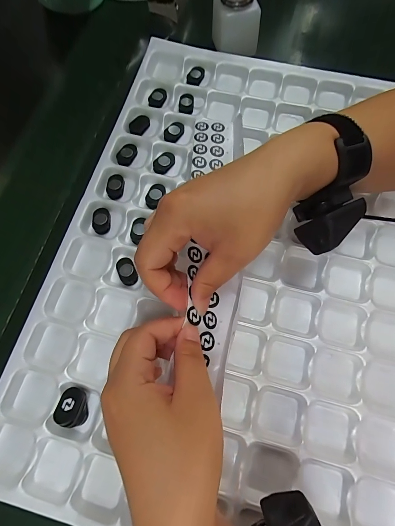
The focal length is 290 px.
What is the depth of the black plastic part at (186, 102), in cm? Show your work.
Endpoints: (186, 93), (186, 114)
Actual size ≈ 2.5 cm
Size in the image = 114 - 93 = 21 px
Distance = focal length * actual size / size in the image = 290 * 2.5 / 21 = 34.5 cm
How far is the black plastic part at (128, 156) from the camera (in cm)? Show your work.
Endpoints: (127, 144), (127, 166)
Actual size ≈ 2.6 cm
Size in the image = 166 - 144 = 22 px
Distance = focal length * actual size / size in the image = 290 * 2.6 / 22 = 34.3 cm
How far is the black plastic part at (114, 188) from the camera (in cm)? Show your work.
Endpoints: (115, 174), (115, 200)
Actual size ≈ 2.9 cm
Size in the image = 200 - 174 = 26 px
Distance = focal length * actual size / size in the image = 290 * 2.9 / 26 = 32.3 cm
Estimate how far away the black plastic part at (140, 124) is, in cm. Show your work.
Endpoints: (128, 125), (149, 125)
Actual size ≈ 2.5 cm
Size in the image = 149 - 128 = 21 px
Distance = focal length * actual size / size in the image = 290 * 2.5 / 21 = 34.5 cm
